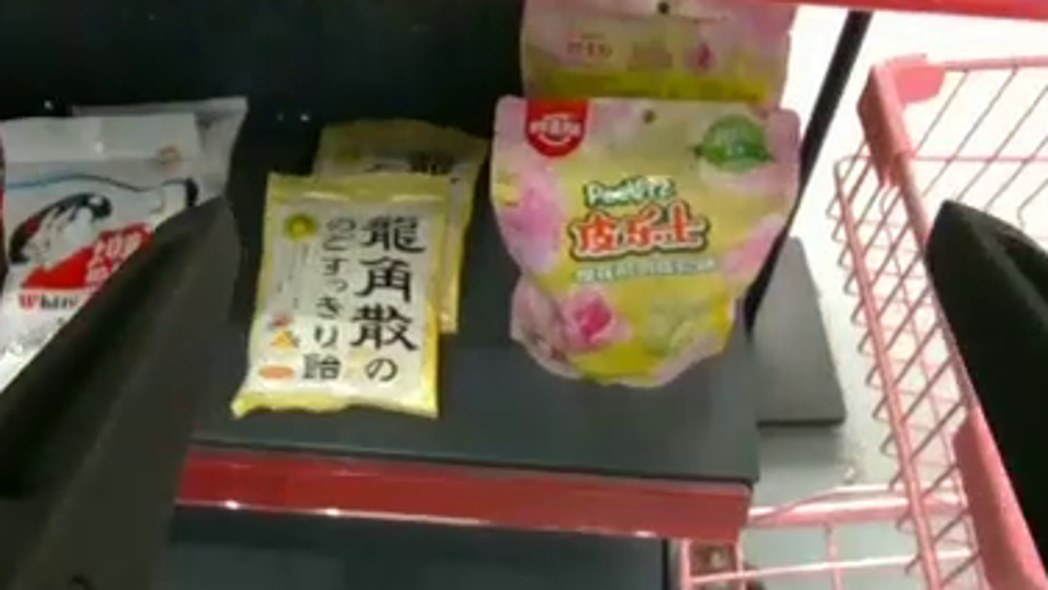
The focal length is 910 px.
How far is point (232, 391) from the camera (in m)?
0.595
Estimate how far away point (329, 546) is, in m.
0.932
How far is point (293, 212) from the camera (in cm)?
65.4
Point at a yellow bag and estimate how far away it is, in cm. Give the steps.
Pixel: (340, 349)
Endpoints: (259, 291), (433, 302)
Apparent size = √((433 - 259)² + (302 - 291)²) = 174 px
Real size ≈ 11.9 cm
Distance = focal length · real size / apparent size = 910 · 11.9 / 174 = 62.2 cm
